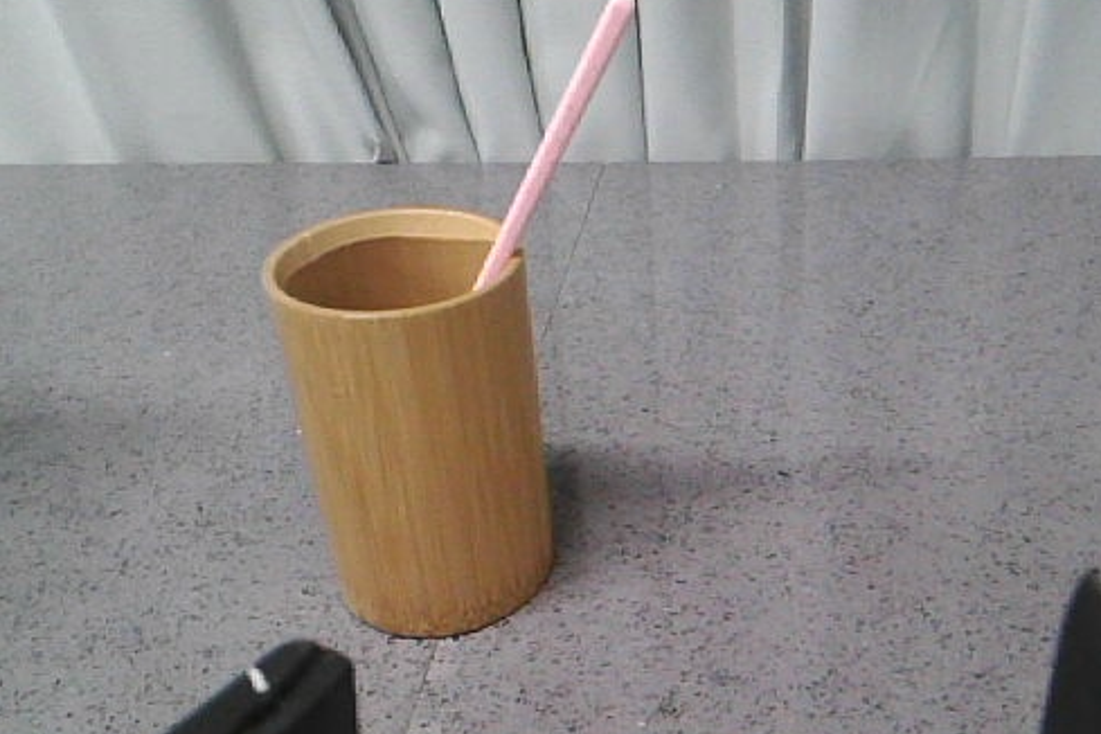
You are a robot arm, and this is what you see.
[request] Let's figure out how wide the cup at pixel (413, 365) is.
(A) 6.0 inches
(B) 3.0 inches
(C) 12.1 inches
[reply] B
[request] Please compute the straight-line distance between the pink chopstick at pixel (618, 12) and the cup at pixel (413, 365).
(A) 4.7 inches
(B) 8.5 inches
(C) 2.6 inches
[reply] A
